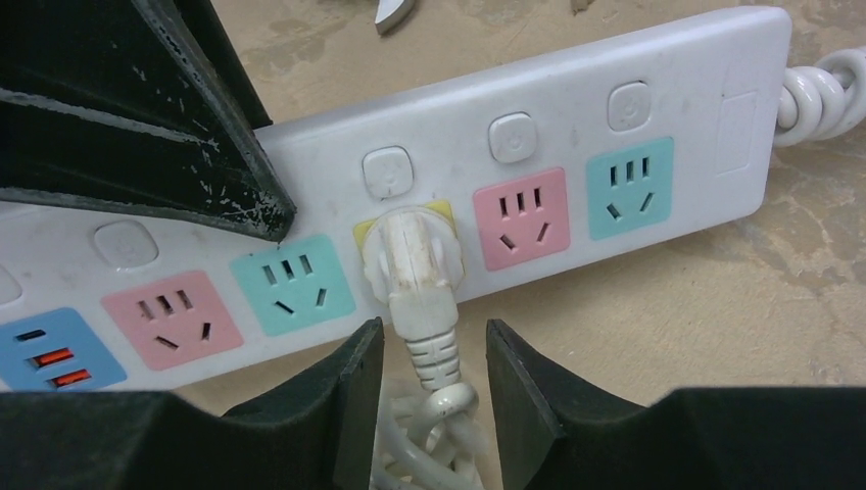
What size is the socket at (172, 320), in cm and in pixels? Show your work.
Physical span ≈ 3.3 cm
Endpoints: (125, 335), (224, 305)
Span in pixels = √((224 − 125)² + (335 − 305)²) = 103 px
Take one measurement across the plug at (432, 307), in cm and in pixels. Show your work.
Physical span ≈ 5.4 cm
Endpoints: (392, 211), (460, 375)
Span in pixels = √((460 − 392)² + (375 − 211)²) = 178 px
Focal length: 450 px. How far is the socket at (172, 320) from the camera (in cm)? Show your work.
Distance from the camera = focal length × physical span ÷ span in pixels = 450 × 3.3 ÷ 103 = 14.4 cm
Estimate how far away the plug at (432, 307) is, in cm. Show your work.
Distance from the camera = focal length × physical span ÷ span in pixels = 450 × 5.4 ÷ 178 = 13.7 cm
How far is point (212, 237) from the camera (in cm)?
13.5
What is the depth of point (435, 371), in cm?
13.1
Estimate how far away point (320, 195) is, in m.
0.137
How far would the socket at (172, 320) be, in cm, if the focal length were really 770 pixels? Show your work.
Distance from the camera = focal length × physical span ÷ span in pixels = 770 × 3.3 ÷ 103 = 24.7 cm
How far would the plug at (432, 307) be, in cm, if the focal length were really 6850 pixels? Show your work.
Distance from the camera = focal length × physical span ÷ span in pixels = 6850 × 5.4 ÷ 178 = 207.8 cm
